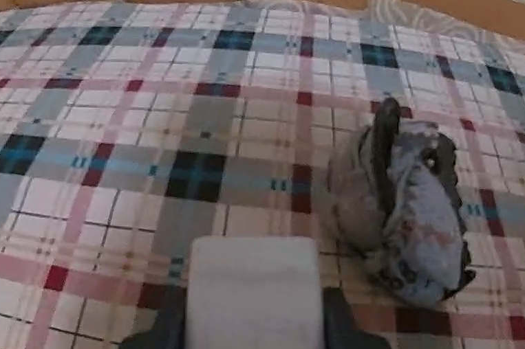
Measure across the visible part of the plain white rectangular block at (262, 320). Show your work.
Physical size ≈ 3.5 cm
Edges: (186, 320), (322, 320)
Size in pixels = 322 − 186 = 136 px
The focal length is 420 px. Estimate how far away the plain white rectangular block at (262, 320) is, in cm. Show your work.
Distance = focal length × physical size / size in pixels = 420 × 3.5 / 136 = 10.8 cm
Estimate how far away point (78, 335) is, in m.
0.121
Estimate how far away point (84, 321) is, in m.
0.125
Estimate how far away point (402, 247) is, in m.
0.118
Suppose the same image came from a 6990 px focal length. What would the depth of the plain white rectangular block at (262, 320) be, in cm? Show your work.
Distance = focal length × physical size / size in pixels = 6990 × 3.5 / 136 = 179.9 cm
